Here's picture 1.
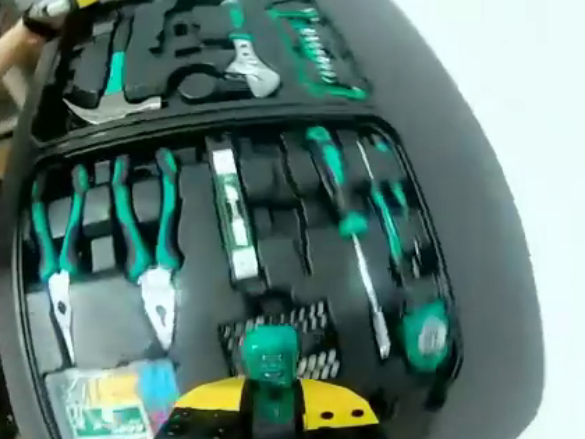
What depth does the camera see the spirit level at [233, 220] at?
21.9cm.
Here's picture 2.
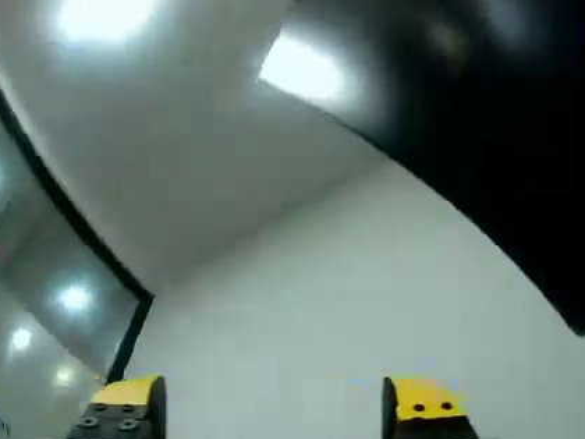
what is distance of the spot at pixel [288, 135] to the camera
127.5cm.
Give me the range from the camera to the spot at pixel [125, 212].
129.8cm.
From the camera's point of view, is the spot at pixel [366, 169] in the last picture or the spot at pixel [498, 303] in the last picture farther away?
The spot at pixel [366, 169] in the last picture.
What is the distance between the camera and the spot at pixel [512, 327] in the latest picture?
46.4cm.
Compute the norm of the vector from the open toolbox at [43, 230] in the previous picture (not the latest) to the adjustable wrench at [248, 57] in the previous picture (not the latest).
26.0cm.
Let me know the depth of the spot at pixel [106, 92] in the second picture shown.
105.7cm.
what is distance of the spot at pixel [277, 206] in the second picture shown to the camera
140.2cm.
